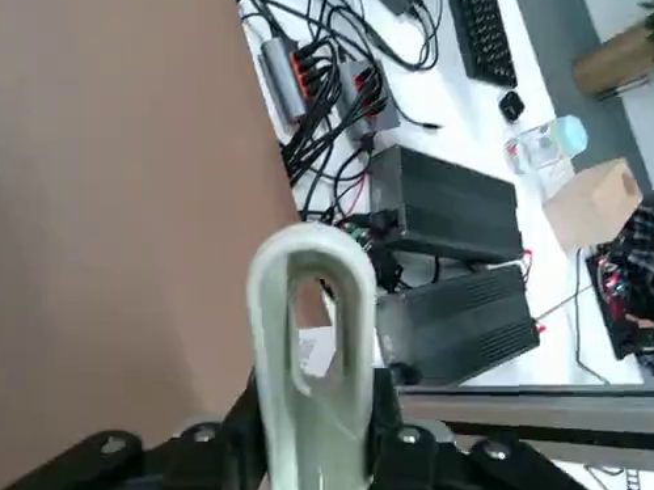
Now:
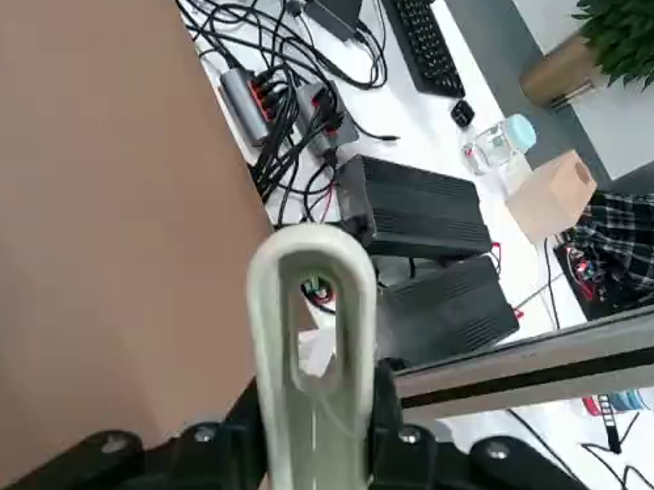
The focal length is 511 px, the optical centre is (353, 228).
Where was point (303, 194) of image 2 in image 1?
[334, 180]
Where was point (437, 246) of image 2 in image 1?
[465, 249]
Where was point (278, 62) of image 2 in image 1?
[324, 34]
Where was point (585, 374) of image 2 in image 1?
[617, 444]
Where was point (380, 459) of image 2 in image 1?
on the gripper
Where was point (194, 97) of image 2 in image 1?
[231, 64]
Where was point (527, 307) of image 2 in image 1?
[550, 319]
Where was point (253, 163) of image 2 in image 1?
[286, 142]
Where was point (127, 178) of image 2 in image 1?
[152, 148]
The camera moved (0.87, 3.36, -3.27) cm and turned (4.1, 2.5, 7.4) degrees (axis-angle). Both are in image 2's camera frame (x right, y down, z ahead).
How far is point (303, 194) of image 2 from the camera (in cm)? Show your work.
In image 1: (334, 180)
Lens distortion: small
Corrected for the turn = (334, 180) rotated by (-4.1, -2.5, -7.4) degrees = (308, 221)
Disparity in y = 221 - 194 = 27 px
Pixels from centre = 221 - 228 = -7 px
Depth = (focal length * move down - pixels from centre * move ahead) / disparity = (511 * 3.36 - (-7) * (-3.27)) / 27 = (1716.96 - 22.89) / 27 = 1694.07 / 27 = 62.7 cm
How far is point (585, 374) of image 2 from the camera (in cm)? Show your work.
In image 1: (617, 444)
Lens distortion: small
Corrected for the turn = (617, 444) rotated by (-4.1, -2.5, -7.4) degrees = (625, 448)
Disparity in y = 448 - 374 = 74 px
Pixels from centre = 448 - 228 = 220 px
Depth = (focal length * move down - pixels from centre * move ahead) / disparity = (511 * 3.36 - 220 * (-3.27)) / 74 = (1716.96 - (-719.4)) / 74 = 2436.36 / 74 = 32.9 cm
